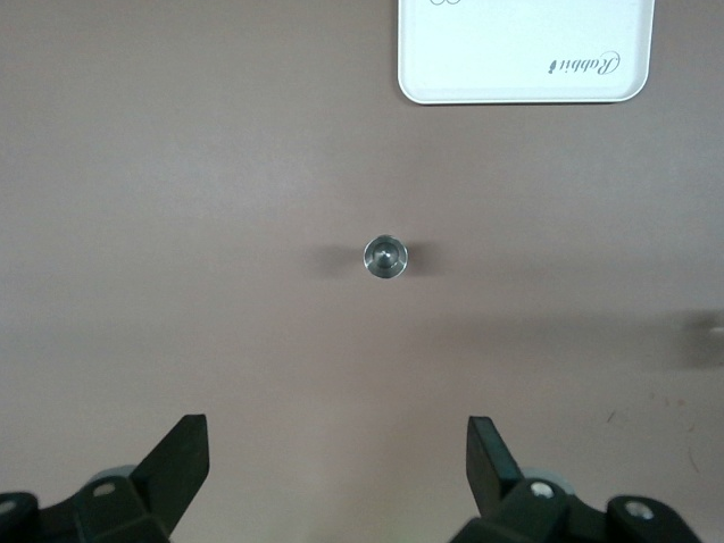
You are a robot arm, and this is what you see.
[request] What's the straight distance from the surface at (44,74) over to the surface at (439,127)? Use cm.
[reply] around 52.6 centimetres
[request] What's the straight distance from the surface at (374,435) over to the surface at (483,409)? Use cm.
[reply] around 16.0 centimetres
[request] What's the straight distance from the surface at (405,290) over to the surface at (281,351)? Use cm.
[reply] around 19.4 centimetres
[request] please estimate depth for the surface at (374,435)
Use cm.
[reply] around 63.0 centimetres
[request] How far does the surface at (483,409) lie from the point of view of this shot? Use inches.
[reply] around 24.3 inches
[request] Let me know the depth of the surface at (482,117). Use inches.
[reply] around 22.3 inches
